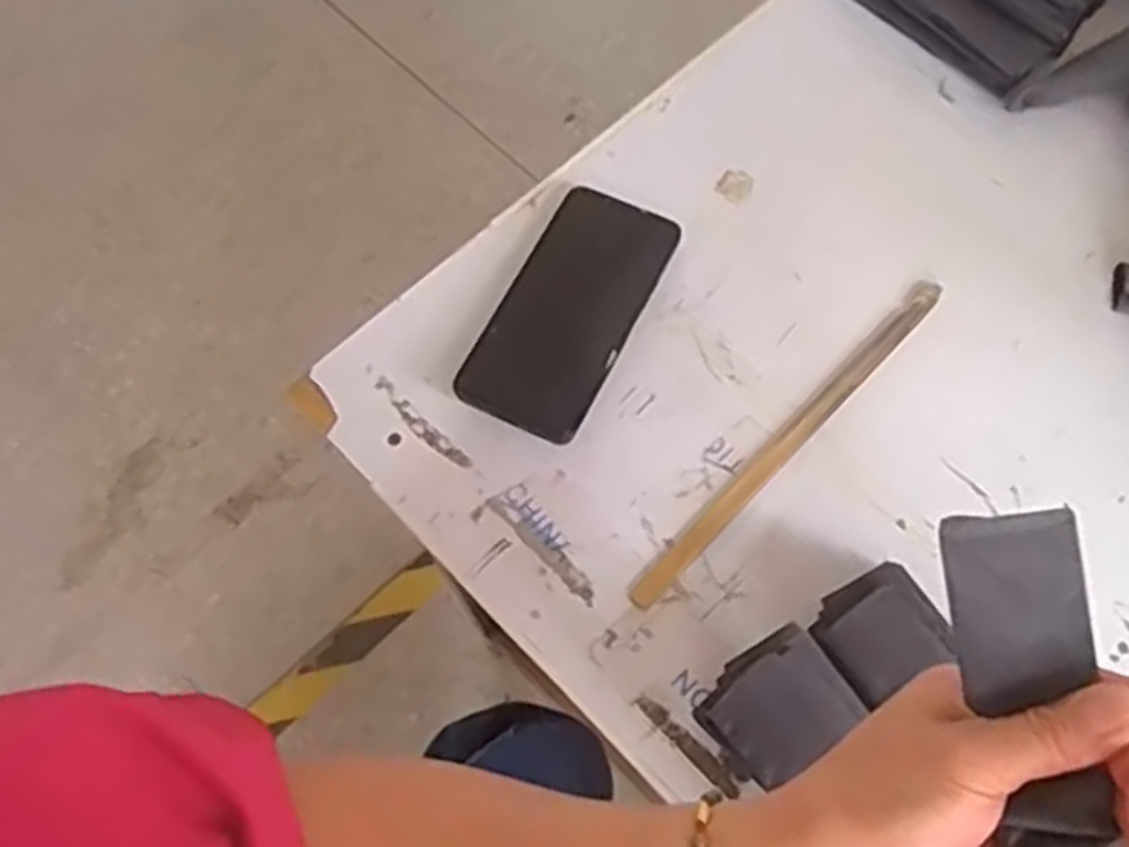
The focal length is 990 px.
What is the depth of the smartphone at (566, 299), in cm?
59.9
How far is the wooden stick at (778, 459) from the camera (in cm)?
57.4
